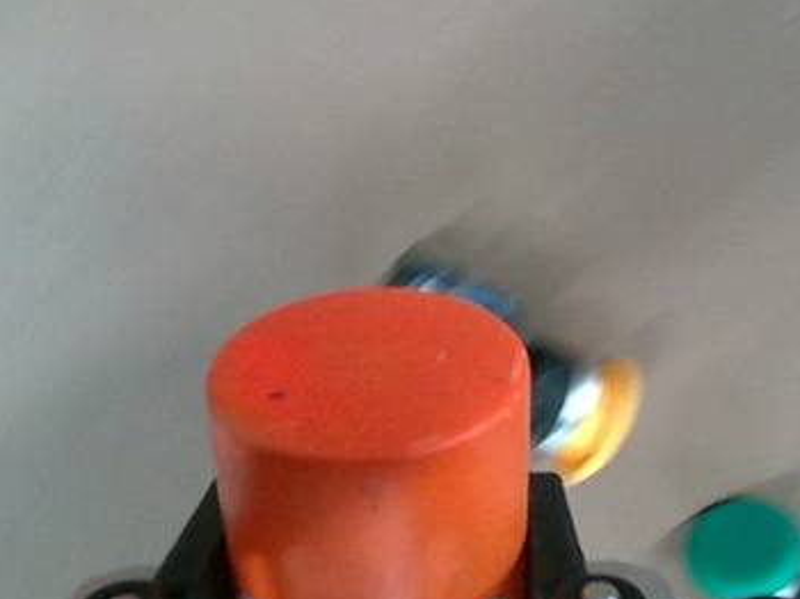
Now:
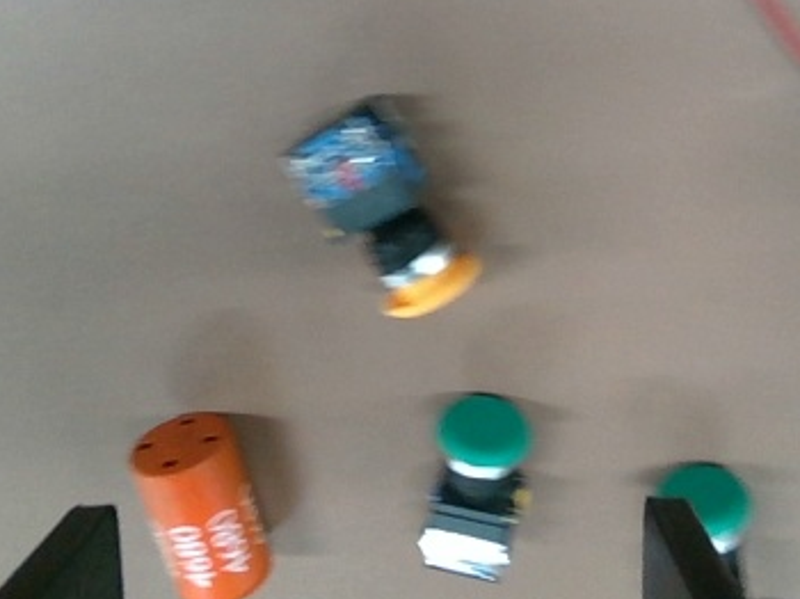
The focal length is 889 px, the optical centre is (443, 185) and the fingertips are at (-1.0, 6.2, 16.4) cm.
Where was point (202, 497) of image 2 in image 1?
out of view
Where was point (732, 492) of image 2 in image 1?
out of view
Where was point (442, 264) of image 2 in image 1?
[596, 389]
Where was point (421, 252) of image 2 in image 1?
[565, 392]
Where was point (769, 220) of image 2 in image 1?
out of view
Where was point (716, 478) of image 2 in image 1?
out of view
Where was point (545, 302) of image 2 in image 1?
[716, 361]
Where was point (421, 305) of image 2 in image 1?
[604, 448]
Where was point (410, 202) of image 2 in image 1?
[523, 338]
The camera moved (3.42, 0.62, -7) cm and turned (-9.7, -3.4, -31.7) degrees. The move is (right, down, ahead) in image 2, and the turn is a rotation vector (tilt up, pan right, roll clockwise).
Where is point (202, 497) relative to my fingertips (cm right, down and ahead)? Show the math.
In image 1: out of view, so can't triangulate
Estimated depth ≈ 38.8 cm
Right of the camera = (x - centre x) · depth / focal length = (202 - 443) · 38.8 / 889 = -10.5 cm
Down from the camera = (y - centre y) · depth / focal length = (497 - 185) · 38.8 / 889 = 13.6 cm
From the fingertips = (right, down, depth) - fingertips = (-10.5, 13.6, 38.8) - (-1.0, 6.2, 16.4) = (-9.5, 7.4, 22.4) cm
Between the fingers? no
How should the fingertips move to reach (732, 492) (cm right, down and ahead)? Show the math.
In image 1: out of view, so can't triangulate
Estimated depth ≈ 35.7 cm
Right of the camera = (x - centre x) · depth / focal length = (732 - 443) · 35.7 / 889 = 11.6 cm
Down from the camera = (y - centre y) · depth / focal length = (492 - 185) · 35.7 / 889 = 12.3 cm
From the fingertips = (right, down, depth) - fingertips = (11.6, 12.3, 35.7) - (-1.0, 6.2, 16.4) = (12.6, 6.1, 19.3) cm
Between the fingers? no
